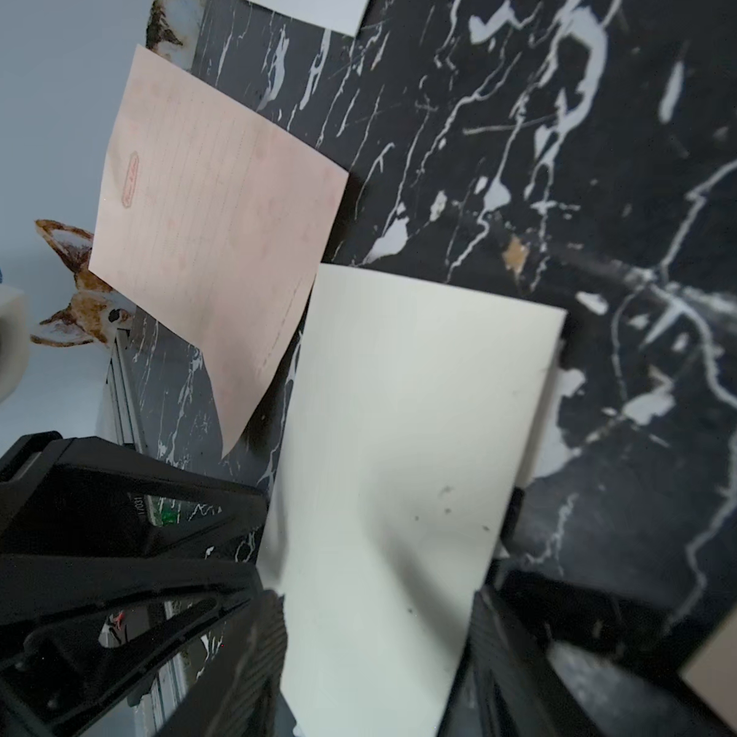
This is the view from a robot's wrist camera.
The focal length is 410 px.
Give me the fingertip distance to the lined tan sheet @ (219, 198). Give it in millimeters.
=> 221 mm.
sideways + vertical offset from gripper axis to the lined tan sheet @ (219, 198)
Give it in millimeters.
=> Left: 94 mm / up: 66 mm.
